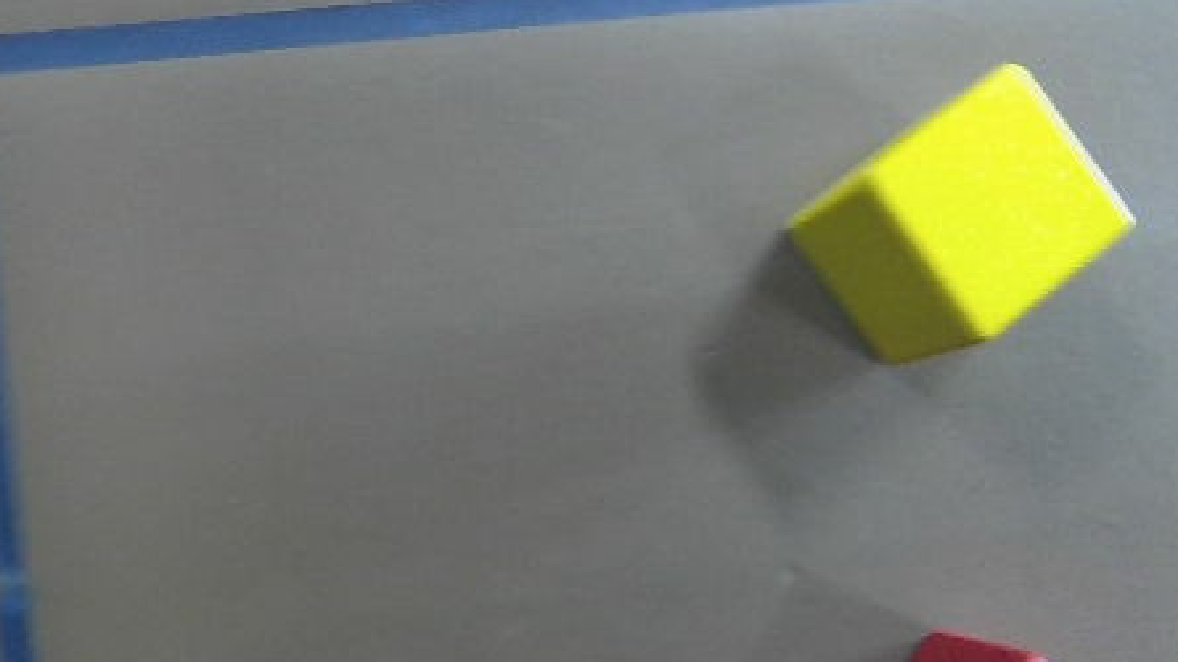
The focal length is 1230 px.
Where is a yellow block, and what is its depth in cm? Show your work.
Position in the image: (978, 210)
Edges: (899, 139), (1024, 310)
Apparent span = √((1024 - 899)² + (310 - 139)²) = 212 px
True span ≈ 5.0 cm
Distance from the camera = focal length × true span / apparent span = 1230 × 5.0 / 212 = 29.0 cm
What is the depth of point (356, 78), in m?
0.328
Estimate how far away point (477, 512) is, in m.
0.329
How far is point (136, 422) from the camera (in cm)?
32.1
